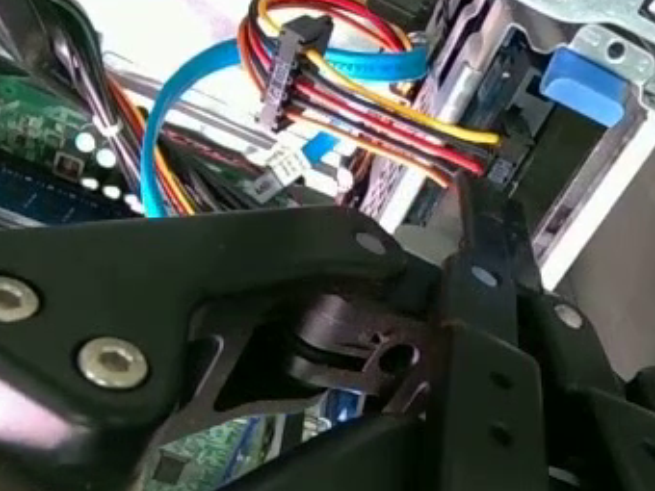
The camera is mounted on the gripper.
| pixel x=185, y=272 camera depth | 9.0 centimeters. |
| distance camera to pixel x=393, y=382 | 11.4 centimeters. |
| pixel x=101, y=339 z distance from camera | 7.6 centimeters. |
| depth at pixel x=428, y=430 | 8.4 centimeters. |
